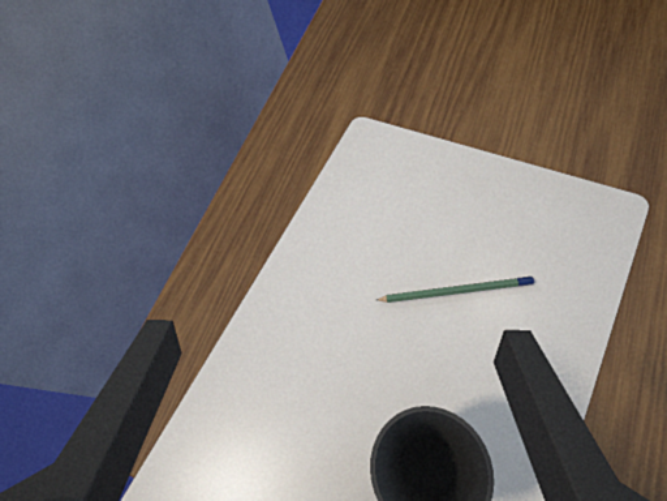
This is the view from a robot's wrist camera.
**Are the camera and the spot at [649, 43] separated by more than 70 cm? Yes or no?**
No.

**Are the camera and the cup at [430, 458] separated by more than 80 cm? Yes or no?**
No.

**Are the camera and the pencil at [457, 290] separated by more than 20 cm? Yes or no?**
Yes.

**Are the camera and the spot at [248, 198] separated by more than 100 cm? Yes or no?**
No.

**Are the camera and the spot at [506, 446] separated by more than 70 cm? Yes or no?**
No.

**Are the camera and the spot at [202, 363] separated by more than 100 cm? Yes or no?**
No.

